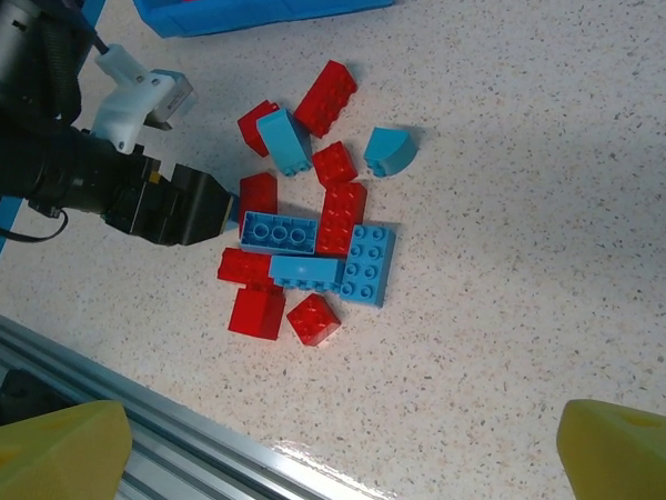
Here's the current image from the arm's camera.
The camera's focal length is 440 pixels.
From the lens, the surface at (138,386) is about 17.4 inches away.
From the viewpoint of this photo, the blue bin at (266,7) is 17.9 inches away.
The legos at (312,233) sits 14.9 inches from the camera.
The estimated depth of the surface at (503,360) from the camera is 12.0 inches.
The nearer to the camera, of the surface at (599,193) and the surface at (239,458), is the surface at (599,193).
